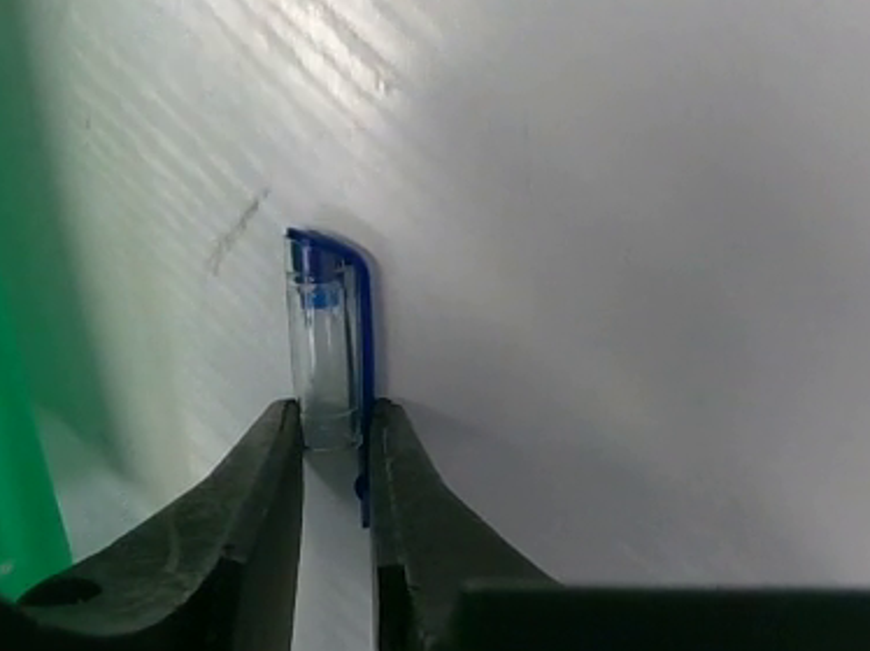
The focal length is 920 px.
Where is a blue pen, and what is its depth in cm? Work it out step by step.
Position in the image: (333, 342)
Endpoints: (294, 379), (373, 375)
Span in pixels = sqrt((373 - 294)^2 + (379 - 375)^2) = 79 px
Actual span: about 1.3 cm
Depth = focal length * actual span / span in pixels = 920 * 1.3 / 79 = 15.1 cm
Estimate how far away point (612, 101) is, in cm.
13.3
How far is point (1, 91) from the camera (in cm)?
14.3
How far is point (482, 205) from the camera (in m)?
0.138
